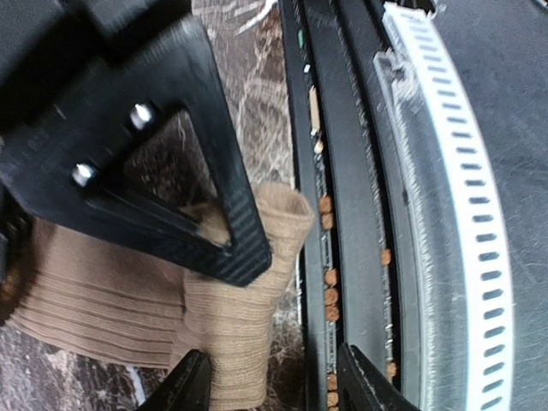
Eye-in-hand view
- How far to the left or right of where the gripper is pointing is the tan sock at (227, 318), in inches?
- Left: 0.6 in
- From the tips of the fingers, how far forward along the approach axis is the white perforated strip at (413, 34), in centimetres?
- 15.6 cm
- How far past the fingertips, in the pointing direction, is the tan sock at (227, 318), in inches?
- 0.4 in
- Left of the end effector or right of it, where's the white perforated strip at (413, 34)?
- Right
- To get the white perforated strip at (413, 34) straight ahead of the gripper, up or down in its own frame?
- Up
